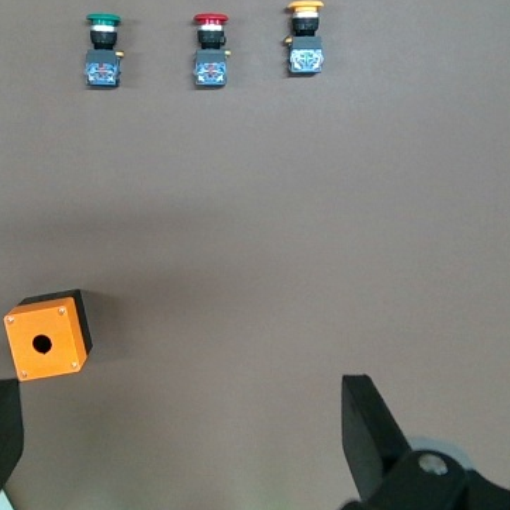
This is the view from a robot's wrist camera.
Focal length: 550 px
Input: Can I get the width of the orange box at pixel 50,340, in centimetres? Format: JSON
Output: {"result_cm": 8.6}
